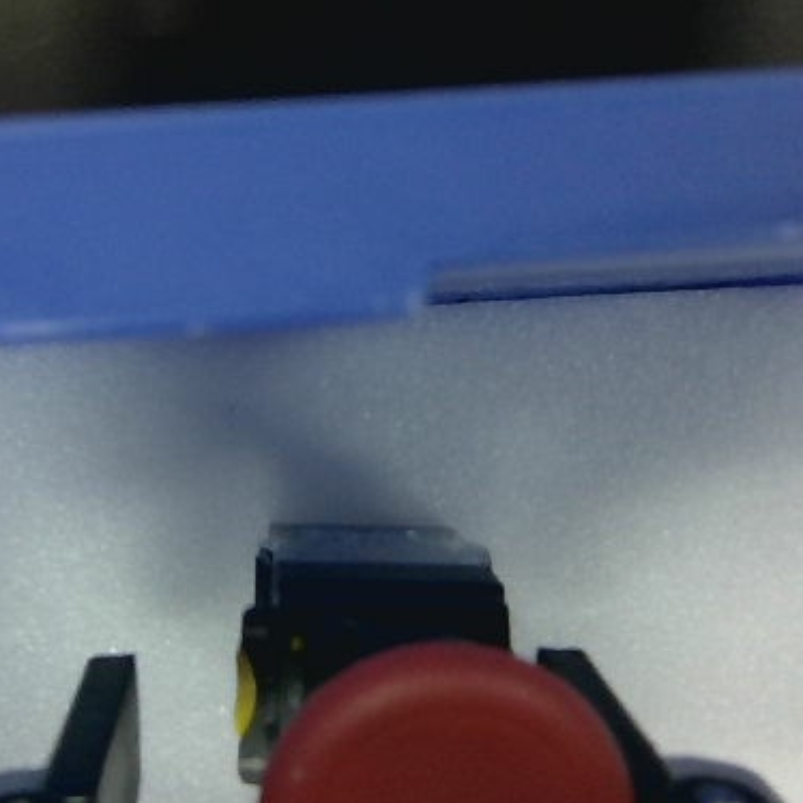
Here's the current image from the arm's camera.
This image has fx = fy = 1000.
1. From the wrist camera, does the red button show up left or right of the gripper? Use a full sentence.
The red button lies to the gripper's right.
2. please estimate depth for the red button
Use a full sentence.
The distance between the lens and the red button is 122 millimeters.
